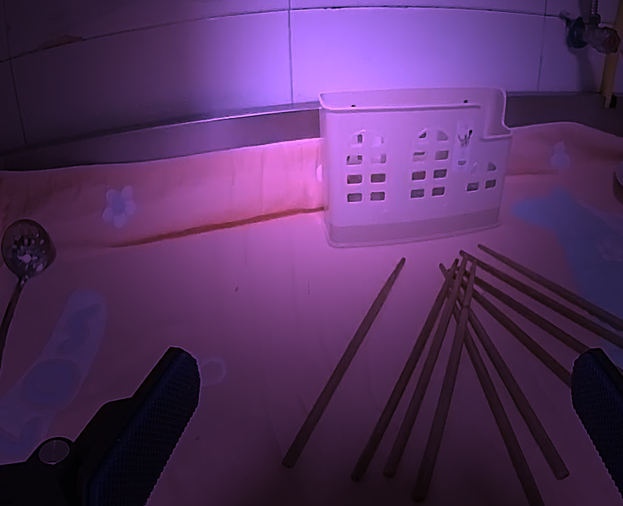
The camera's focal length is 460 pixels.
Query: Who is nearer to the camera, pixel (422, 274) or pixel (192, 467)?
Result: pixel (192, 467)
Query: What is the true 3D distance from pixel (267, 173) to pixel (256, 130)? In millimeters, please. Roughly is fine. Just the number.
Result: 48
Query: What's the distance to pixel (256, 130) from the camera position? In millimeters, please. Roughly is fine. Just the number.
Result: 486
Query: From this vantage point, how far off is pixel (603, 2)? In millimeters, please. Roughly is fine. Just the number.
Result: 476
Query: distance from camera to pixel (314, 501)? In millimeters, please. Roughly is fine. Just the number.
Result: 239
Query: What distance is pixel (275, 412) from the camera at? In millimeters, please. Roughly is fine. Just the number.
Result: 297
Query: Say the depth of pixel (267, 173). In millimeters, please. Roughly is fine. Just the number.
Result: 491
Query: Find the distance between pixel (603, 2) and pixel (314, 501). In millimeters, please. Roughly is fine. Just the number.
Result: 673
